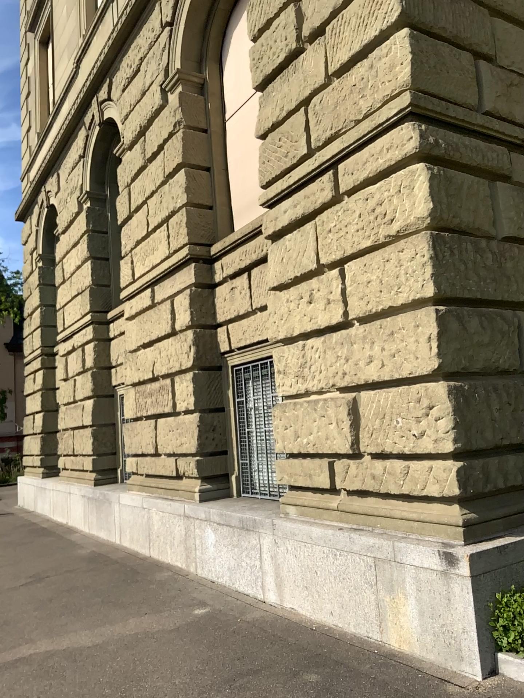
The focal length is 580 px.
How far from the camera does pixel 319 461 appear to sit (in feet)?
15.3

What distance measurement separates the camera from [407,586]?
3721 mm

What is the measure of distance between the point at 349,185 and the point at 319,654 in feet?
10.9

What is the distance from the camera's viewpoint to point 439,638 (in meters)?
3.42

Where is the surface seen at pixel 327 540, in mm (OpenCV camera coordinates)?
(493, 1467, 4316)

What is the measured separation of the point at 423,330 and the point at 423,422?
0.61 meters

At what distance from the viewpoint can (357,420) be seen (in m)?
4.31

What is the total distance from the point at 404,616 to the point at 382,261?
237 centimetres

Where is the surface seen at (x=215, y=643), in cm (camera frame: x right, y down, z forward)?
(-31, 210, 405)

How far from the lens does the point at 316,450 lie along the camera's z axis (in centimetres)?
471

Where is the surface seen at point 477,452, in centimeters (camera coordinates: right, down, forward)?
(145, 74, 391)

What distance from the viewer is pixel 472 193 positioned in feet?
14.2

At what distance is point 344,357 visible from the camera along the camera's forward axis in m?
4.47

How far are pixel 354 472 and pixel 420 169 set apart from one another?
2.23 m

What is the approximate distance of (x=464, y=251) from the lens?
4188mm

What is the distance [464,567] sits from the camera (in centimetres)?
338
